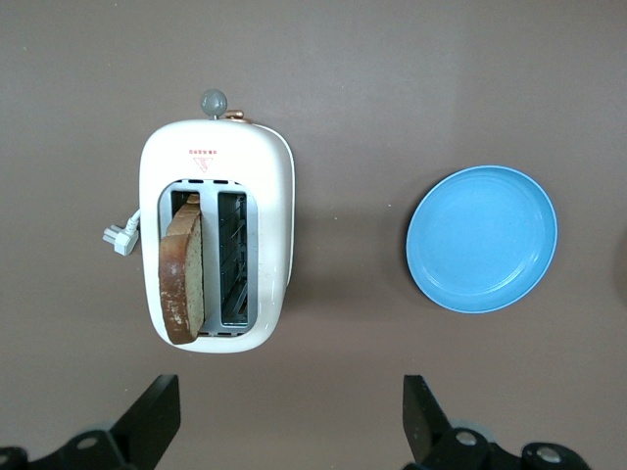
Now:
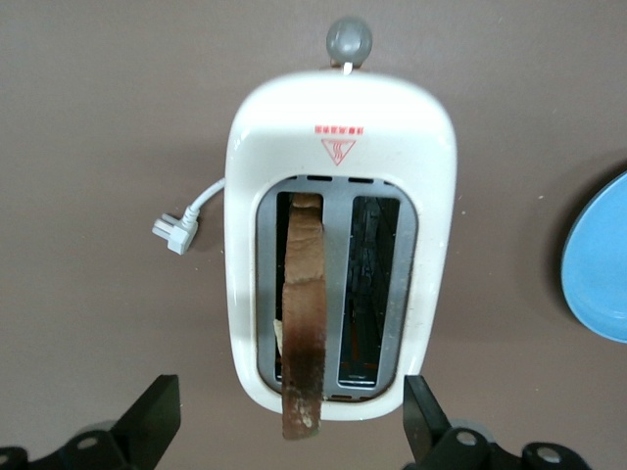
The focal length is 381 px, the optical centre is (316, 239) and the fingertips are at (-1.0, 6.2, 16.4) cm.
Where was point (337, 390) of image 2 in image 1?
[221, 329]
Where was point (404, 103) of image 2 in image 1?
[241, 135]
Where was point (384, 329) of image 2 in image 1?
[247, 282]
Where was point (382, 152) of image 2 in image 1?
[230, 163]
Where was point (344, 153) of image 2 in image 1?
[207, 165]
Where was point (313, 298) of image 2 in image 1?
[179, 241]
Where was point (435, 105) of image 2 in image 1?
[261, 136]
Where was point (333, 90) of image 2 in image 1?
[201, 130]
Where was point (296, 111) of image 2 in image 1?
[178, 141]
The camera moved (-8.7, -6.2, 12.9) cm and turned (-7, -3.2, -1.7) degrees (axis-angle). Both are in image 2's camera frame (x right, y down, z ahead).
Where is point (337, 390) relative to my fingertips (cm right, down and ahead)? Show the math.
Same point in image 1: (221, 329)
Lens distortion: small
Corrected for the turn = (221, 329) rotated by (7, 3.2, 1.7) degrees = (243, 278)
Disparity in y = 278 - 390 = -112 px
Pixels from centre = 278 - 239 = 39 px
Depth = (focal length * move down - pixels from centre * move ahead) / disparity = (381 * (-6.2) - 39 * 12.9) / (-112) = (-2362.2 - 503.1) / (-112) = -2865.3 / (-112) = 25.6 cm
Right of the camera = (x - centre x) * depth / focal length = (337 - 316) * 25.6 / 381 = 1.4 cm
Down from the camera = (y - centre y) * depth / focal length = (390 - 239) * 25.6 / 381 = 10.1 cm
Offset = (right, down, depth) - fingertips = (1.4, 10.1, 25.6) - (-1.0, 6.2, 16.4) = (2.4, 3.9, 9.2) cm
Is that point where the fingertips would close? no
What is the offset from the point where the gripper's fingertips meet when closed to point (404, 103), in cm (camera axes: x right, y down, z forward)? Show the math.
Same point in image 1: (241, 135)
Lens distortion: small
Corrected for the turn = (241, 135) rotated by (7, 3.2, 1.7) degrees = (264, 82)
Disparity in x = 264 - 404 = -140 px
Pixels from centre = 264 - 316 = -52 px
Depth = (focal length * move right - pixels from centre * move ahead) / disparity = (381 * (-8.7) - (-52) * 12.9) / (-140) = (-3314.7 - (-670.8)) / (-140) = -2643.9 / (-140) = 18.9 cm
Right of the camera = (x - centre x) * depth / focal length = (404 - 316) * 18.9 / 381 = 4.4 cm
Down from the camera = (y - centre y) * depth / focal length = (103 - 239) * 18.9 / 381 = -6.7 cm
Offset = (right, down, depth) - fingertips = (4.4, -6.7, 18.9) - (-1.0, 6.2, 16.4) = (5.4, -12.9, 2.5) cm
Is that point where the fingertips would close? no
